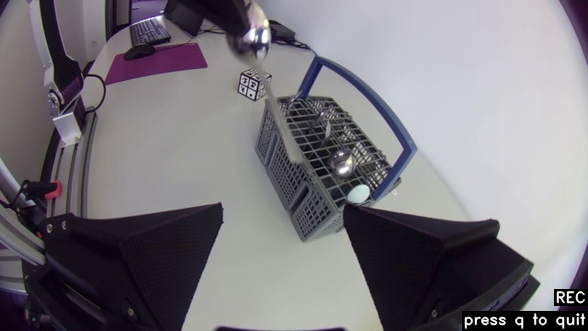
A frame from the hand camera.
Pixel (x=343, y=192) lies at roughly 0.25 metres from the camera.
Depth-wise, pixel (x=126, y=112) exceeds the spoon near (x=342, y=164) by 0.13 metres.
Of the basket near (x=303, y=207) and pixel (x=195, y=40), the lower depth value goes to the basket near (x=303, y=207).
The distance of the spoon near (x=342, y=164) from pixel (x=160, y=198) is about 0.28 metres.
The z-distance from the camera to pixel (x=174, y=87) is 0.48 metres.
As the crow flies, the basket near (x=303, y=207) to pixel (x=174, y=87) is 0.46 metres.
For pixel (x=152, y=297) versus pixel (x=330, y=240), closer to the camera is pixel (x=152, y=297).
